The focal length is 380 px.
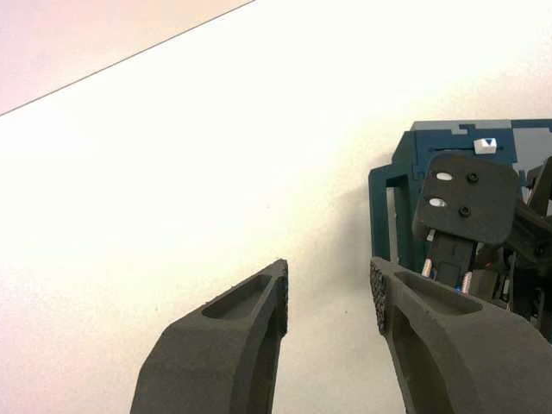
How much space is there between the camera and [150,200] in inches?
18.75

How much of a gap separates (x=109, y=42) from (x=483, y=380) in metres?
0.60

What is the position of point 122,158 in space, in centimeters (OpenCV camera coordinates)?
(-19.5, -6.3, 49.4)

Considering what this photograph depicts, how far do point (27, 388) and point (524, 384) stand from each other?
0.53 meters

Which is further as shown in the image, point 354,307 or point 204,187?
point 204,187

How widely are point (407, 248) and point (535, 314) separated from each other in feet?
0.54

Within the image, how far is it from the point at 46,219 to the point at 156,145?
164mm

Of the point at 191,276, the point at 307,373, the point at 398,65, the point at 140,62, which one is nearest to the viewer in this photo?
the point at 307,373

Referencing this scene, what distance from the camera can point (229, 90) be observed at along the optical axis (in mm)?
501

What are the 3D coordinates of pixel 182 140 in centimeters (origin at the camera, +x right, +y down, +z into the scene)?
(-11.9, -8.6, 49.1)

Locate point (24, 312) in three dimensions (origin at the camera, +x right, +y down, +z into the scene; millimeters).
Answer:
(-296, 125, 461)

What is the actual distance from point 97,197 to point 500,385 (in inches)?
19.59

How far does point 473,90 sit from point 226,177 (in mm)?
335

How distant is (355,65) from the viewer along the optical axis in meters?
0.49

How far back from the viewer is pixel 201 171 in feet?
1.57

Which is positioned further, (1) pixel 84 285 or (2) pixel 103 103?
(2) pixel 103 103

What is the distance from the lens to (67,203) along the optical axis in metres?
0.49

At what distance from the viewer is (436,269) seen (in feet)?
0.57

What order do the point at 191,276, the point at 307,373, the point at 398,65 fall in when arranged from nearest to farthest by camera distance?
the point at 307,373 → the point at 191,276 → the point at 398,65

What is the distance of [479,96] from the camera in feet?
1.51

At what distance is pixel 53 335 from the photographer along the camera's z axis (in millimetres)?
450

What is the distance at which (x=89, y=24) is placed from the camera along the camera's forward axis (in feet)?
1.80

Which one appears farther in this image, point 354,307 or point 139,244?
point 139,244
